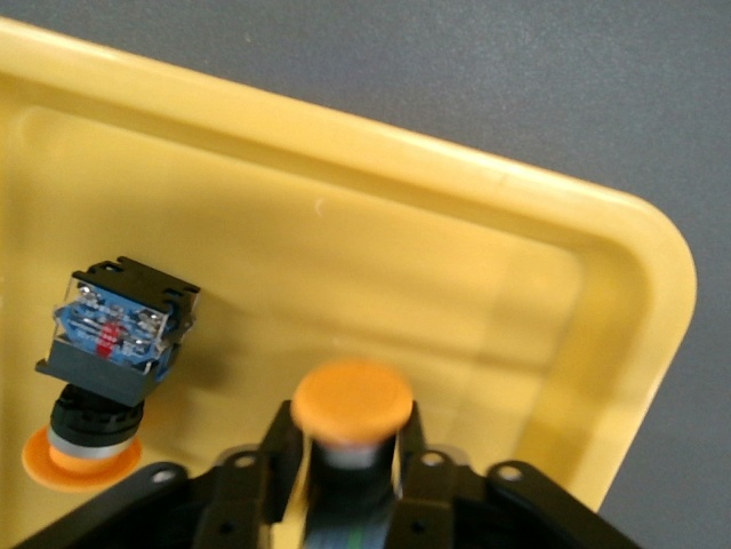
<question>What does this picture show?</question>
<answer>A black gripper holds an orange-capped push button over a yellow tray on a grey surface, with a similar button lying in the tray.</answer>
<question>Who's farther from the camera here, point column 516, row 510 or point column 415, row 288?</question>
<answer>point column 415, row 288</answer>
<question>Find the real distance, not the image one, between point column 658, row 180 and the yellow-capped button near column 351, row 403. A rough figure will do.</question>
<answer>14 cm</answer>
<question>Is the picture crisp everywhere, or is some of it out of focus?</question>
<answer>It is somewhat soft overall, and the part nearest the camera is blurry.</answer>
<question>Say whether the yellow-capped button near column 351, row 403 is located less than 7.3 cm from the camera that shot this. Write 1 for yes and 0 for no.</question>
<answer>0</answer>
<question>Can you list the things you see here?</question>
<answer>Yellow tray, two orange push buttons, black gripper, grey surface</answer>
